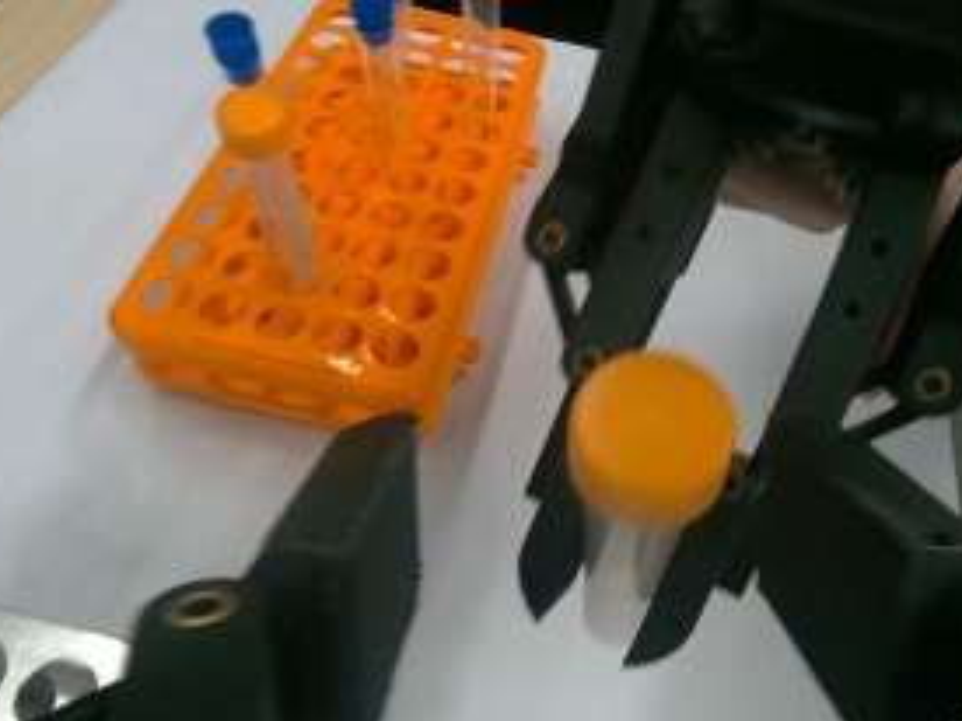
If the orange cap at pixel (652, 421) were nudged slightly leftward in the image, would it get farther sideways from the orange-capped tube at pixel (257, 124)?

No

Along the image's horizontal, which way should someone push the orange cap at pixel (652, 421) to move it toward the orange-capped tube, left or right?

Left

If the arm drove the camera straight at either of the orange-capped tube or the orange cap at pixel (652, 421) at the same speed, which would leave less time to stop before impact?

The orange cap

